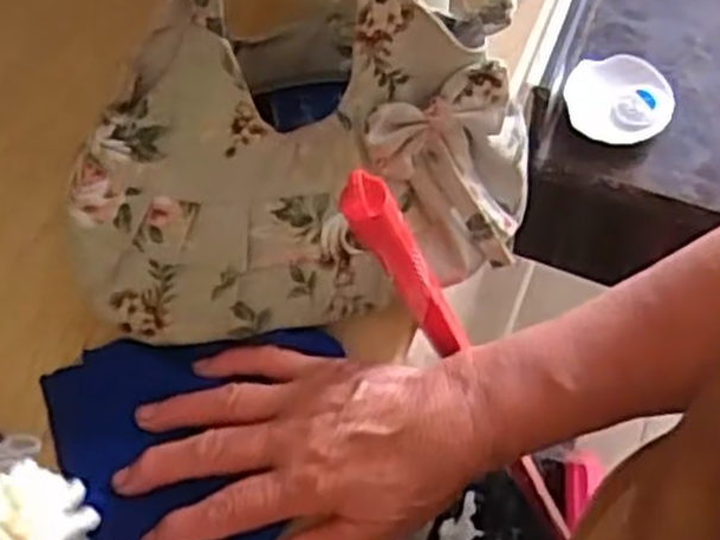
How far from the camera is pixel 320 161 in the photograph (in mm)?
467

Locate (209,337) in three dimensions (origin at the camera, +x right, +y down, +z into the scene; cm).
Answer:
(-7.8, 3.3, 47.7)

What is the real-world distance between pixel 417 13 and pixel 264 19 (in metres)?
0.249

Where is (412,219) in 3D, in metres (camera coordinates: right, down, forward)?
(0.027, -0.028, 0.477)

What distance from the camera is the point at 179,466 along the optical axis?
44.7cm

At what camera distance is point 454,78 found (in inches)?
17.53

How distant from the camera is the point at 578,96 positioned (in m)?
0.765

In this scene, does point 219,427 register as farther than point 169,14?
Yes

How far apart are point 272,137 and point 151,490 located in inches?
7.06

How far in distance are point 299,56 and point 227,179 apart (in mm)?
87

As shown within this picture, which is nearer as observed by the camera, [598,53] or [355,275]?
[355,275]

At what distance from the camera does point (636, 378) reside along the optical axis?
41.9 centimetres

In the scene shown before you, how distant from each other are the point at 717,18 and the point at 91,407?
2.081ft

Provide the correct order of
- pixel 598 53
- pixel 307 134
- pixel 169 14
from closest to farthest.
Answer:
1. pixel 169 14
2. pixel 307 134
3. pixel 598 53

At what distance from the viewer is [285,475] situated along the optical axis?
1.425ft

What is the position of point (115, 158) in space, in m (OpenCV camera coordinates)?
(-0.117, -0.053, 0.427)

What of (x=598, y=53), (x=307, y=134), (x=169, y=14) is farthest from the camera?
(x=598, y=53)

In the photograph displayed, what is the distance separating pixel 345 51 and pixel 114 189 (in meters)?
0.143

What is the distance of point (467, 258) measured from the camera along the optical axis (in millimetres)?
492

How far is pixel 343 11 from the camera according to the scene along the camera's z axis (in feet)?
1.514

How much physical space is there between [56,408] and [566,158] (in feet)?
1.514

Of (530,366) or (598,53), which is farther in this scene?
(598,53)

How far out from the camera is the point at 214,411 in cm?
46.1
